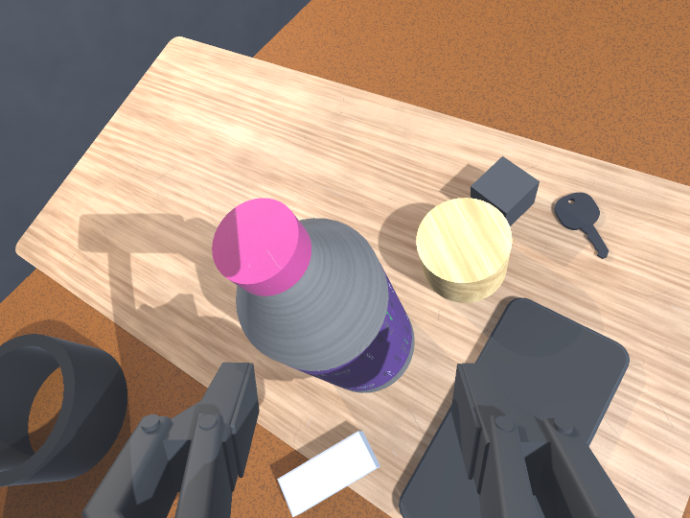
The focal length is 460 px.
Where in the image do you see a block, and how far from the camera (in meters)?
(328, 473), 0.258 meters

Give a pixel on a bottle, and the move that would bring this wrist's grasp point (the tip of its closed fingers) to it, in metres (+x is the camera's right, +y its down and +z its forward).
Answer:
[313,295], offset (-0.014, -0.029, 0.013)

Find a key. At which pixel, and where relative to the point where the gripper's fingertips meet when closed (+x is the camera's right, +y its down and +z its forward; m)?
[582,218], offset (0.145, -0.067, 0.138)

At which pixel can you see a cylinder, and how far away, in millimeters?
(464, 248), 259 millimeters

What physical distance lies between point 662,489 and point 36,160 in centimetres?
70.3

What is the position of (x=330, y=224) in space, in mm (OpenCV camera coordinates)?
(-6, -14, 188)

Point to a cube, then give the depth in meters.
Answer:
(506, 189), 0.278 meters

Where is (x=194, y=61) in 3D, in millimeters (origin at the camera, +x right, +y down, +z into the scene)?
(-144, -187, 435)

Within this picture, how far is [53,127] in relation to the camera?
1.890 feet

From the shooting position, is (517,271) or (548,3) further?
(548,3)

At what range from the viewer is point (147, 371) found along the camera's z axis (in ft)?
1.079

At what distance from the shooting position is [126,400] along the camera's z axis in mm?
324

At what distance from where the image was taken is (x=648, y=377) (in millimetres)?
249

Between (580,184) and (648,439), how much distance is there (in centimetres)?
15.4

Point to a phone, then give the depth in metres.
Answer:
(536, 380), 0.255 metres

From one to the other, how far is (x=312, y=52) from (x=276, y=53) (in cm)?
3.6

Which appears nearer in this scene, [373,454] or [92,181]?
[373,454]

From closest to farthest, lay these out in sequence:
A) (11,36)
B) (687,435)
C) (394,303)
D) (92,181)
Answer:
(394,303), (687,435), (92,181), (11,36)

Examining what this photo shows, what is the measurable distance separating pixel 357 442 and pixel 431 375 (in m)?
0.059

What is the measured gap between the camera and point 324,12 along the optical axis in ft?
1.364

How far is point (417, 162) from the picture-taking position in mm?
334

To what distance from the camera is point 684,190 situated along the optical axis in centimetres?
27.9

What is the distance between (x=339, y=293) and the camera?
168 mm
